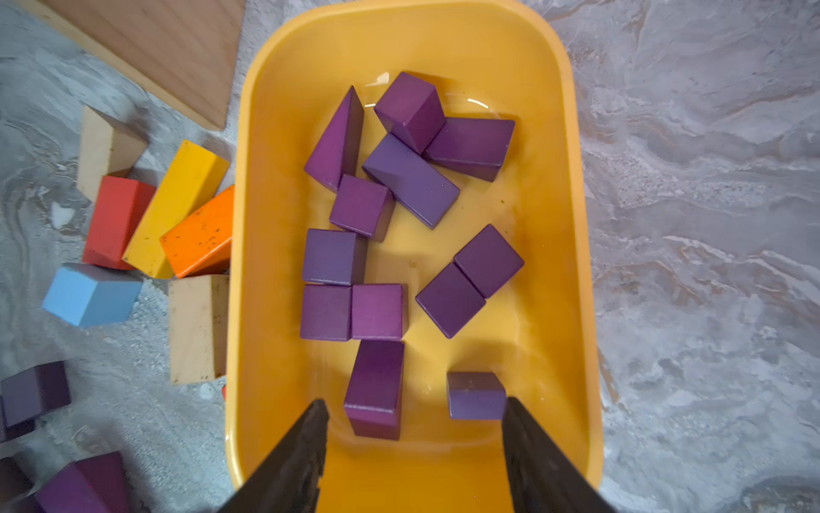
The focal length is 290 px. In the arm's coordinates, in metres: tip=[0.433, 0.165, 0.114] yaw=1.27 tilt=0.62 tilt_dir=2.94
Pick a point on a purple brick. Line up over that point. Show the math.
Purple brick: pixel (374, 389)
Going straight down, the gripper lands at: (421, 358)
Offset right in the picture ≈ -0.027 m
Offset up in the picture ≈ -0.012 m
Picture right, in the arm's axes = (cos(yaw), sin(yaw)) = (cos(1.27), sin(1.27)) = (0.296, 0.955)
Picture up, in the arm's axes = (-sin(yaw), cos(yaw)) = (-0.955, 0.296)
Move = offset right × picture right + offset up × picture up = -0.027 × (0.296, 0.955) + (-0.012) × (-0.955, 0.296) = (0.003, -0.029) m
Target = tip + move = (0.433, 0.165) + (0.003, -0.029) = (0.436, 0.136) m
Length of the move = √(0.003² + (-0.029)²) = 0.029 m
Lined up to begin with (within 0.02 m)? 0.029 ≥ 0.02, so no
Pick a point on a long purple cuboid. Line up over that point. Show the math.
Long purple cuboid: pixel (394, 166)
Going straight down, the gripper lands at: (421, 358)
Offset right in the picture ≈ -0.018 m
Offset up in the picture ≈ 0.114 m
Picture right, in the arm's axes = (cos(yaw), sin(yaw)) = (cos(1.27), sin(1.27)) = (0.296, 0.955)
Picture up, in the arm's axes = (-sin(yaw), cos(yaw)) = (-0.955, 0.296)
Move = offset right × picture right + offset up × picture up = -0.018 × (0.296, 0.955) + 0.114 × (-0.955, 0.296) = (-0.114, 0.017) m
Target = tip + move = (0.433, 0.165) + (-0.114, 0.017) = (0.319, 0.182) m
Length of the move = √((-0.114)² + 0.017²) = 0.115 m
Lined up to begin with (within 0.02 m)? 0.115 ≥ 0.02, so no
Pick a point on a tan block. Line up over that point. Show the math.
Tan block: pixel (197, 296)
Going straight down, the gripper lands at: (421, 358)
Offset right in the picture ≈ -0.137 m
Offset up in the picture ≈ 0.035 m
Picture right, in the arm's axes = (cos(yaw), sin(yaw)) = (cos(1.27), sin(1.27)) = (0.296, 0.955)
Picture up, in the arm's axes = (-sin(yaw), cos(yaw)) = (-0.955, 0.296)
Move = offset right × picture right + offset up × picture up = -0.137 × (0.296, 0.955) + 0.035 × (-0.955, 0.296) = (-0.074, -0.120) m
Target = tip + move = (0.433, 0.165) + (-0.074, -0.120) = (0.359, 0.045) m
Length of the move = √((-0.074)² + (-0.120)²) = 0.141 m
Lined up to begin with (within 0.02 m)? 0.141 ≥ 0.02, so no
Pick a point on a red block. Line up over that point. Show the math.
Red block: pixel (124, 198)
Going straight down, the gripper lands at: (421, 358)
Offset right in the picture ≈ -0.212 m
Offset up in the picture ≈ 0.099 m
Picture right, in the arm's axes = (cos(yaw), sin(yaw)) = (cos(1.27), sin(1.27)) = (0.296, 0.955)
Picture up, in the arm's axes = (-sin(yaw), cos(yaw)) = (-0.955, 0.296)
Move = offset right × picture right + offset up × picture up = -0.212 × (0.296, 0.955) + 0.099 × (-0.955, 0.296) = (-0.157, -0.173) m
Target = tip + move = (0.433, 0.165) + (-0.157, -0.173) = (0.276, -0.008) m
Length of the move = √((-0.157)² + (-0.173)²) = 0.234 m
Lined up to begin with (within 0.02 m)? 0.234 ≥ 0.02, so no
